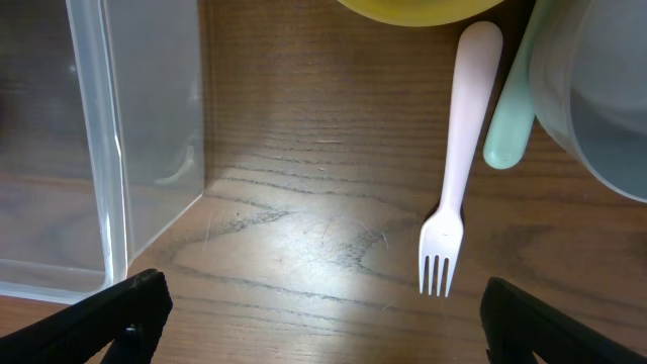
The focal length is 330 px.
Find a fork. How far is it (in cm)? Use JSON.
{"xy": [481, 38], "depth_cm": 16.5}
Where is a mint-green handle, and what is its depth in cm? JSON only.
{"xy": [511, 125], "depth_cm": 17.5}
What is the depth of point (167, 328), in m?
0.267
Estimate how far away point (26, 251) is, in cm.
26.0
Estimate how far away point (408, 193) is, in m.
0.203
